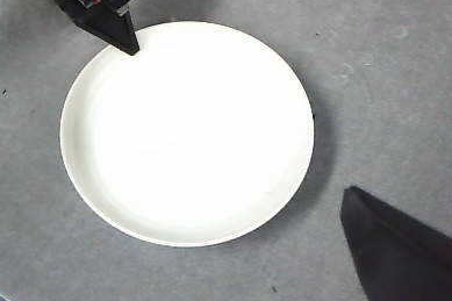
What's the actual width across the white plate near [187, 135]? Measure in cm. 21.4 cm
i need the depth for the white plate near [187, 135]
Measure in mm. 459 mm
